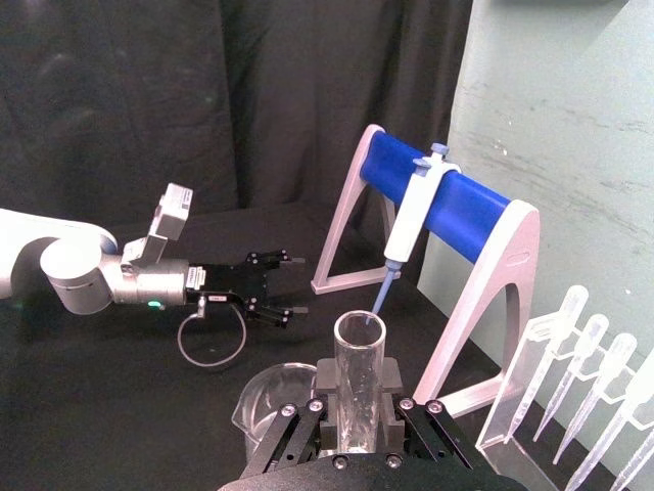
Seen from the camera, the surface at (58, 203) lies at a depth of 78.1 centimetres.
The scene depth at the surface at (223, 443) is 43.4 centimetres.
The Euclidean distance from the surface at (154, 407) to the surface at (221, 368) measures 9.0 centimetres.
The surface at (615, 74) lies at roughly 61.2 centimetres from the camera.
Looking through the camera, the surface at (445, 183) is about 43.7 centimetres away.
